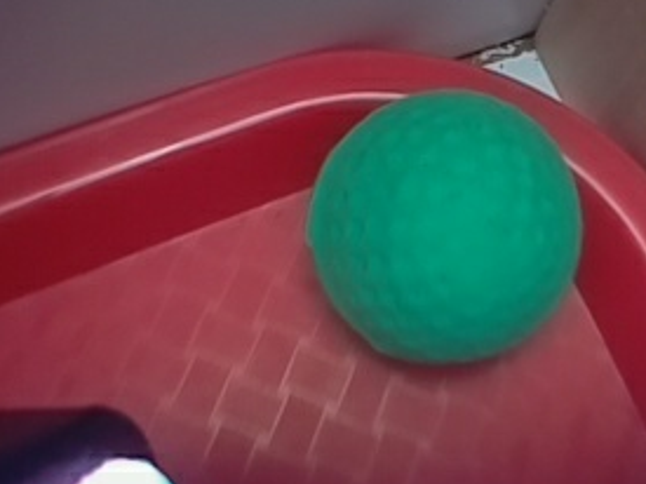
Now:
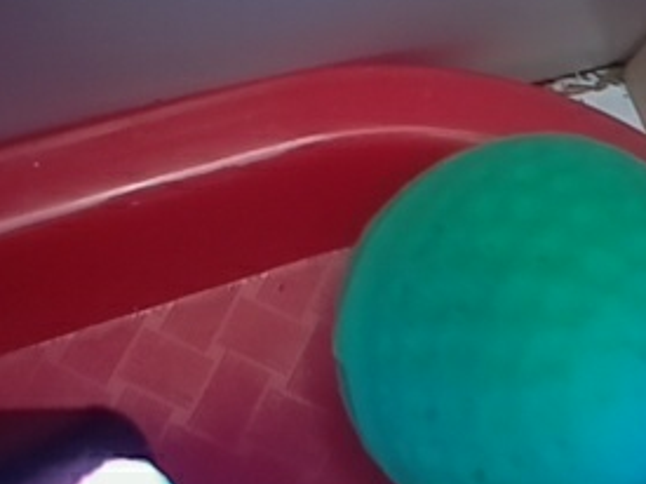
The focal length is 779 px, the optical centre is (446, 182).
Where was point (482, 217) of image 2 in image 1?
[380, 152]
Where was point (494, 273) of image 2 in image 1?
[386, 188]
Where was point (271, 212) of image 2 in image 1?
[255, 165]
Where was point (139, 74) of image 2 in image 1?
[151, 71]
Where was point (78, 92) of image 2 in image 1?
[110, 87]
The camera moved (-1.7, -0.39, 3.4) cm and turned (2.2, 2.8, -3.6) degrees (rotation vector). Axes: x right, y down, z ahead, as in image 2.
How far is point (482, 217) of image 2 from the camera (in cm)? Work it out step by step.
In image 1: (380, 152)
Lens distortion: small
With the camera's turn undone = (380, 152) rotated by (-2.2, -2.8, 3.6) degrees = (343, 177)
Disparity in x = 343 - 482 = -139 px
Pixels from centre = 343 - 446 = -103 px
Depth = (focal length * move right - pixels from centre * move ahead) / disparity = (779 * (-1.7) - (-103) * 3.4) / (-139) = (-1324.3 - (-350.2)) / (-139) = -974.1 / (-139) = 7.0 cm
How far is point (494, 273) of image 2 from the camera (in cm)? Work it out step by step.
In image 1: (386, 188)
Lens distortion: small
With the camera's turn undone = (386, 188) rotated by (-2.2, -2.8, 3.6) degrees = (346, 213)
Disparity in x = 346 - 494 = -148 px
Pixels from centre = 346 - 446 = -100 px
Depth = (focal length * move right - pixels from centre * move ahead) / disparity = (779 * (-1.7) - (-100) * 3.4) / (-148) = (-1324.3 - (-340)) / (-148) = -984.3 / (-148) = 6.7 cm
